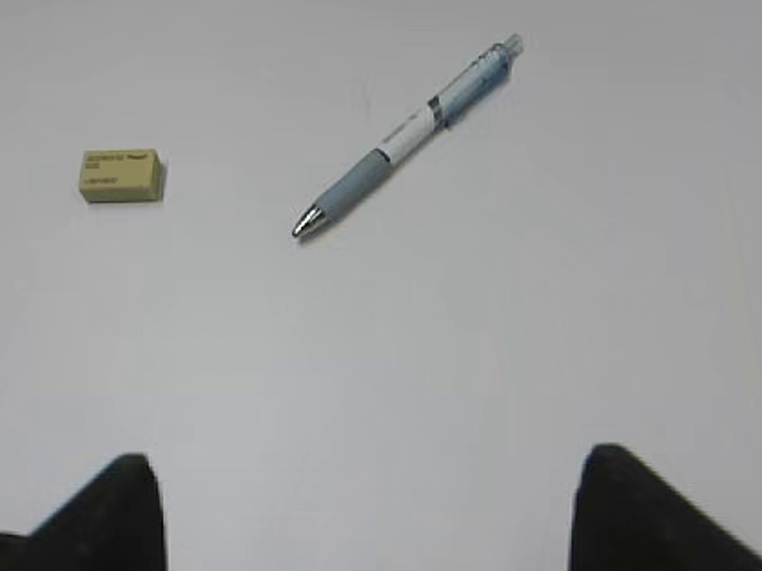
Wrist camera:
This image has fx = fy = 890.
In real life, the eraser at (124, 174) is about 3.5 centimetres long.
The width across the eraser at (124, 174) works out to 2.3 centimetres.
